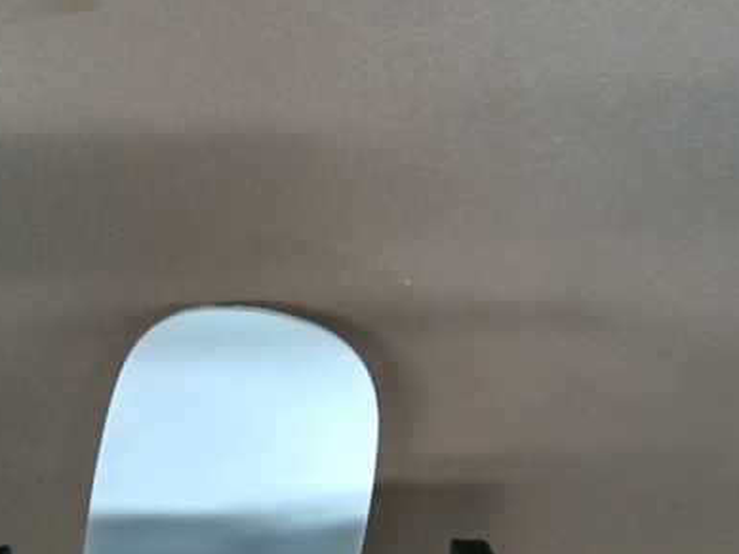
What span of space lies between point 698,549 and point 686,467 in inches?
0.85

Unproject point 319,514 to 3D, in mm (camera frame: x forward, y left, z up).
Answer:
(155, 11, -50)

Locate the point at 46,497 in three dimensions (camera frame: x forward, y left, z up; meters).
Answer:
(0.165, 0.076, -0.052)

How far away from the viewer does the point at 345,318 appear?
163 mm

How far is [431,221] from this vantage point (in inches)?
6.28

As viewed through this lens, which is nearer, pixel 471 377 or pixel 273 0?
pixel 273 0

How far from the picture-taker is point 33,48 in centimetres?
14.4

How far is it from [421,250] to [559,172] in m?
0.033

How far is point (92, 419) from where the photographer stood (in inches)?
6.39

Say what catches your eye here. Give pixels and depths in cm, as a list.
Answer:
- mouse (229, 499): 15.3 cm

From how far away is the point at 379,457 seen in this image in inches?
6.71

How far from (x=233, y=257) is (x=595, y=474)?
3.80 inches

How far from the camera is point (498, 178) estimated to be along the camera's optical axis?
15.9 centimetres

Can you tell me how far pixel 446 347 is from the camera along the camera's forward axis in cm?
16.6

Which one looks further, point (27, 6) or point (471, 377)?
point (471, 377)

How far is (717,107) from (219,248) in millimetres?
107

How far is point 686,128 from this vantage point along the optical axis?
160 millimetres
